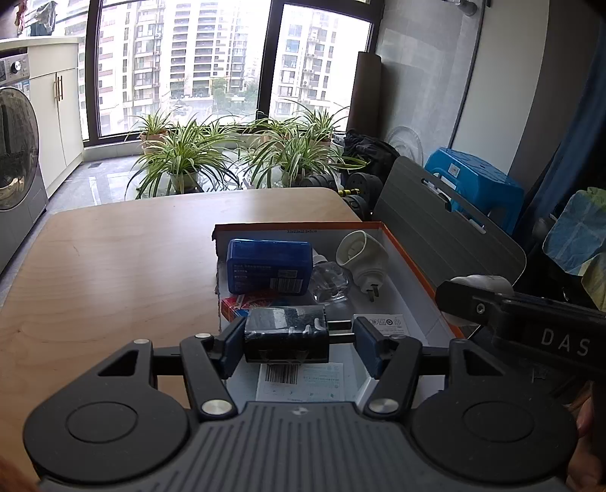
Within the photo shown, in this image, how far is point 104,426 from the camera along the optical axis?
0.141 ft

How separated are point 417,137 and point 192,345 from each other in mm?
1542

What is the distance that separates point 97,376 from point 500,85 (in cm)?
131.6

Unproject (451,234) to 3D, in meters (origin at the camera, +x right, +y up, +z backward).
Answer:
(0.408, 0.069, -0.694)

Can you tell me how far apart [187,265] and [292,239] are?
0.134m

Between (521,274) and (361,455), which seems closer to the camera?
(361,455)

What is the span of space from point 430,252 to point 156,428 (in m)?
0.830

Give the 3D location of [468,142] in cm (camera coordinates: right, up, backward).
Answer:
(73.1, 50.9, -100.6)

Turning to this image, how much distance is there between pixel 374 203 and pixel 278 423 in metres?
1.176

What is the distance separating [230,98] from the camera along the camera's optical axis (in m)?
1.559

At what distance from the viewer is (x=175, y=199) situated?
0.446 meters

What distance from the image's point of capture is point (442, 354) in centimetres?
9.4

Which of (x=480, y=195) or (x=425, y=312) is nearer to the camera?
(x=425, y=312)

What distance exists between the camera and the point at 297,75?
5.129 feet

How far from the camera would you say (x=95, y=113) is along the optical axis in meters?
1.275

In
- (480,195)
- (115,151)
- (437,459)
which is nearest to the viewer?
(437,459)

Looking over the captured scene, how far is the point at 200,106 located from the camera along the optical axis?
5.020 feet

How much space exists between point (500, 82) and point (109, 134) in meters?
2.172

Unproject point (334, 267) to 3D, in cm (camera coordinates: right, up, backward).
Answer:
(3.7, -0.9, -31.5)

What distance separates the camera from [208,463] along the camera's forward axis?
0.128 ft

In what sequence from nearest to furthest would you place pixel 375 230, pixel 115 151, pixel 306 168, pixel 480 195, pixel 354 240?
1. pixel 354 240
2. pixel 375 230
3. pixel 480 195
4. pixel 306 168
5. pixel 115 151

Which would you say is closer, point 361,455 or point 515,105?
point 361,455

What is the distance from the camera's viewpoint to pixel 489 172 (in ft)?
2.269
